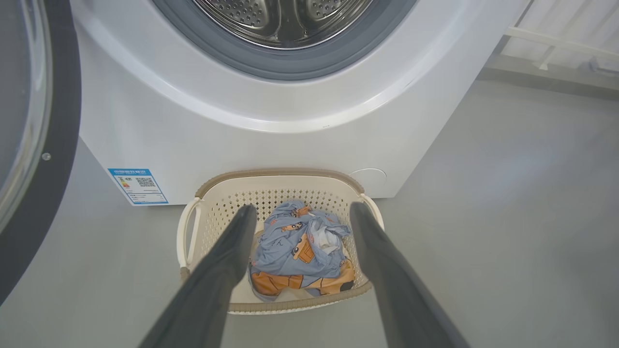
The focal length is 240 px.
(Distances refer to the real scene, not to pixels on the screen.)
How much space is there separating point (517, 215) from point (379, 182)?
1.415 ft

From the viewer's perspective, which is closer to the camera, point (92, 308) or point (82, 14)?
point (82, 14)

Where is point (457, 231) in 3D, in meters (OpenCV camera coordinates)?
(0.355, 0.146, 0.560)

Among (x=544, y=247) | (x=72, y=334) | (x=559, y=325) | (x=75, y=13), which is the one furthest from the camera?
(x=544, y=247)

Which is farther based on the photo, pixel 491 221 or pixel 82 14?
pixel 491 221

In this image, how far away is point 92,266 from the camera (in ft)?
1.31

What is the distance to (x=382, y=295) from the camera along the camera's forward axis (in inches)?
2.89

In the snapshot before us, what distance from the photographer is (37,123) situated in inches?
7.12

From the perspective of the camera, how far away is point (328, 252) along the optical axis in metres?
0.40

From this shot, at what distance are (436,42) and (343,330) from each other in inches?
18.05

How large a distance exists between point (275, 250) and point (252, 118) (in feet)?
0.69

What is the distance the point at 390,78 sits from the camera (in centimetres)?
34.5

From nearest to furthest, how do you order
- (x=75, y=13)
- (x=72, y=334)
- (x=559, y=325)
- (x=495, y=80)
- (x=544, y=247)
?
(x=75, y=13) → (x=72, y=334) → (x=559, y=325) → (x=544, y=247) → (x=495, y=80)

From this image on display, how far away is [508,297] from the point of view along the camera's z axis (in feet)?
1.53

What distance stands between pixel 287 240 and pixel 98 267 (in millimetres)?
332

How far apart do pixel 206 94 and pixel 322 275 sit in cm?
32.6

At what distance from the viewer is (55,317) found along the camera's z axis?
1.130 feet

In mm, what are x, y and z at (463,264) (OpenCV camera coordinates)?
(334, 203, 503)

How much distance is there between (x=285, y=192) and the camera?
46.4 cm

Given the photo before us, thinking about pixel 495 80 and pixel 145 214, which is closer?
pixel 145 214

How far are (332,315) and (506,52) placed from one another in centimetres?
170.7

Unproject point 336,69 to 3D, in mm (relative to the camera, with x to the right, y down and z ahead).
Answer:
(41, -138, 329)

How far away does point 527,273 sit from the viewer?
51.0cm
